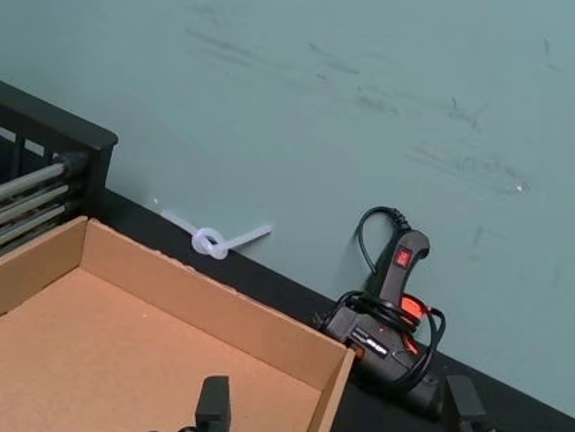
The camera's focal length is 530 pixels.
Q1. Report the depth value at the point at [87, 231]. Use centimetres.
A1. ~36 centimetres

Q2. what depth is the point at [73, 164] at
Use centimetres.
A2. ~34 centimetres

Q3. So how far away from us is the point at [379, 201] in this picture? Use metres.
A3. ~0.40 metres

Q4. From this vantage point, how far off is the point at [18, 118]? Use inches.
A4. ~14 inches

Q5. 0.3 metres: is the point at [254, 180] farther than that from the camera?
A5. yes

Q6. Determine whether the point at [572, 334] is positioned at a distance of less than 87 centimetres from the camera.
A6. yes

